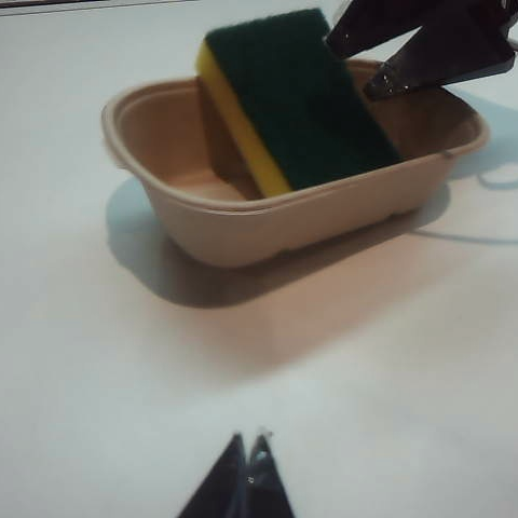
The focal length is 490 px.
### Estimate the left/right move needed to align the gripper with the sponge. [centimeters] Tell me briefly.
Roughly 0.9 cm to the right.

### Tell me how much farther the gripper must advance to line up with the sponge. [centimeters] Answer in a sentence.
The sponge is 18.2 cm ahead.

